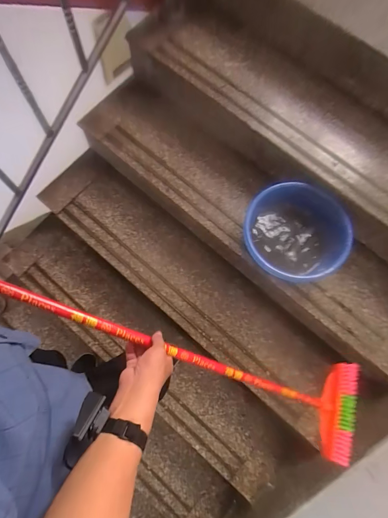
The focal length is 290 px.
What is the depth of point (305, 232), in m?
0.84
